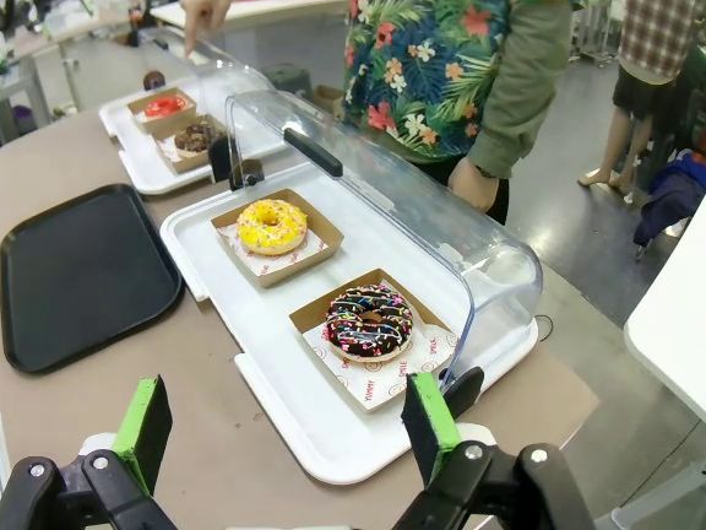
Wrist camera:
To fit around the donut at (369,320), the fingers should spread 9cm.
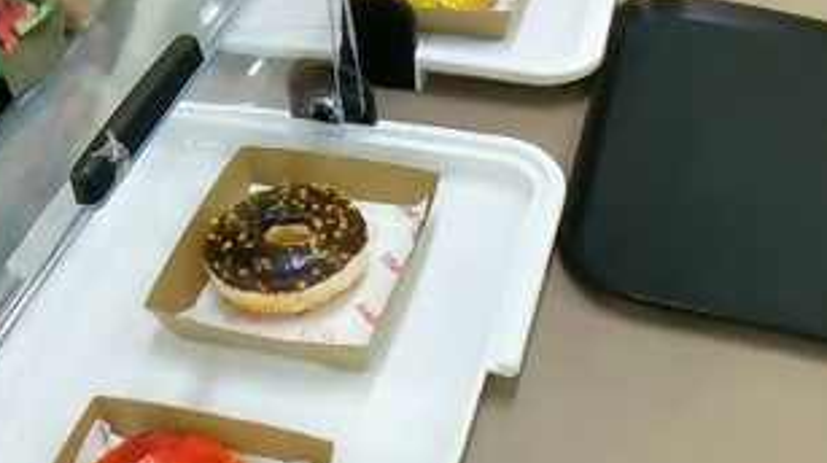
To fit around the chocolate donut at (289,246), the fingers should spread 9cm.
